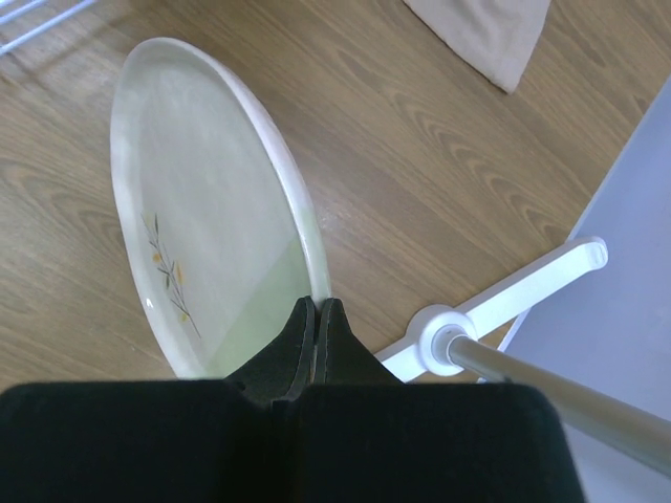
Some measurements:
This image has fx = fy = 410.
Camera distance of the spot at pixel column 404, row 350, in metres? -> 0.346m
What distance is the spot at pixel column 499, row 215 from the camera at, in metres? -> 0.382m
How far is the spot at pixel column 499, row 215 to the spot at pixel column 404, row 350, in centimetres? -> 15.5cm
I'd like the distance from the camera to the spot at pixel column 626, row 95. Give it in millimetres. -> 411mm
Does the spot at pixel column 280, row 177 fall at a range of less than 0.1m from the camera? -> no
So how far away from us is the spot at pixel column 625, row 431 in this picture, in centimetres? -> 18.5cm
